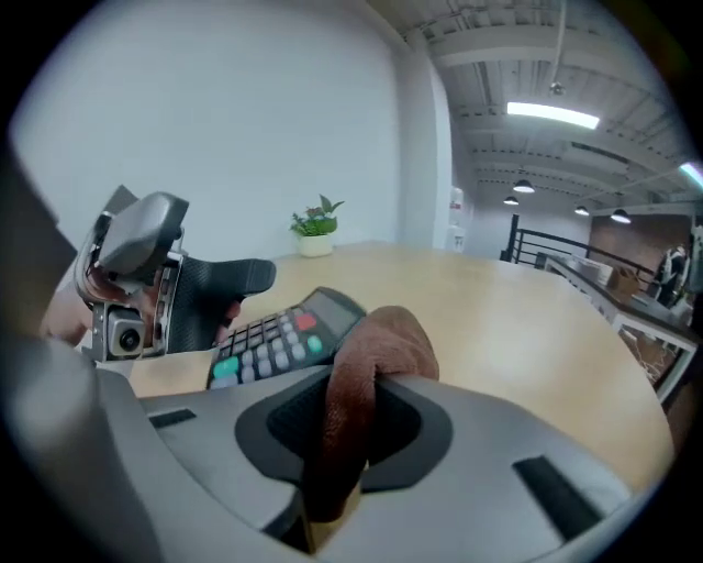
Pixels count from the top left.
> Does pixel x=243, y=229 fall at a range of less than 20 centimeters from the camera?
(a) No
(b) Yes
(a) No
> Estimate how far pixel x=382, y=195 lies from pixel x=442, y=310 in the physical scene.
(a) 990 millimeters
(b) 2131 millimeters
(a) 990 millimeters
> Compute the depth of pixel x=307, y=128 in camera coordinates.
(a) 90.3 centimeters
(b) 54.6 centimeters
(b) 54.6 centimeters
